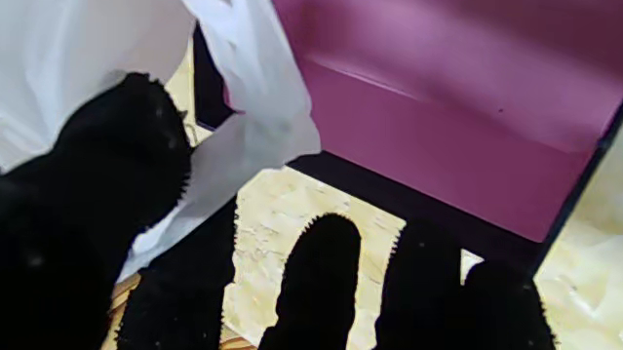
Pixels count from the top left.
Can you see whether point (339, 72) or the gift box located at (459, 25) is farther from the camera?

point (339, 72)

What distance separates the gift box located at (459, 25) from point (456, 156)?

approx. 48mm

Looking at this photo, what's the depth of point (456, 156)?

approx. 219mm

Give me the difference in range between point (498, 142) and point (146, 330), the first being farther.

approx. 114mm

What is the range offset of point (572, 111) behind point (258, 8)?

approx. 111mm

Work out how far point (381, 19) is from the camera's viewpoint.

approx. 231mm

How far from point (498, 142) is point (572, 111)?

approx. 28mm

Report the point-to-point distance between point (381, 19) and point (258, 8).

approx. 140mm

